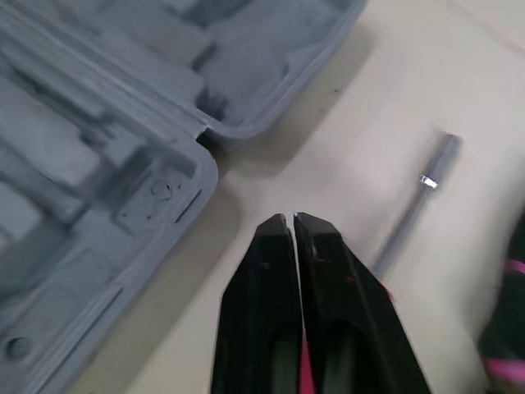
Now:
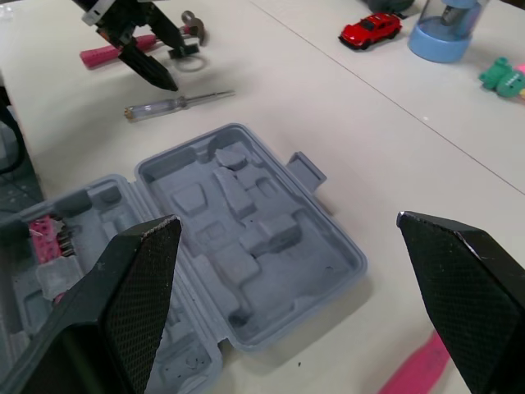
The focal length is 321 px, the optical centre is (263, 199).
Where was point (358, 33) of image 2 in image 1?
out of view
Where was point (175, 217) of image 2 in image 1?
on the gripper
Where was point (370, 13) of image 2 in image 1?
out of view
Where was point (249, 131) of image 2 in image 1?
out of view
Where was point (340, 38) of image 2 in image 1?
out of view
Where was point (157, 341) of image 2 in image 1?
on the gripper
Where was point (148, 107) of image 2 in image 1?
out of view
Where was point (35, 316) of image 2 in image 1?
out of view
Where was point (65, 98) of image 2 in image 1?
out of view
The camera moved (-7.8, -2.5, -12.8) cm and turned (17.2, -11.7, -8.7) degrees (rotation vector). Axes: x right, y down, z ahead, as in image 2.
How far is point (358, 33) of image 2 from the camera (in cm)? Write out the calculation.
Match in image 1: out of view, so can't triangulate
Depth ≈ 45.7 cm
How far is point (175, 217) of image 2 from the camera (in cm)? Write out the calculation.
Match in image 1: it moves with the camera, so can't triangulate
Depth ≈ 10.1 cm
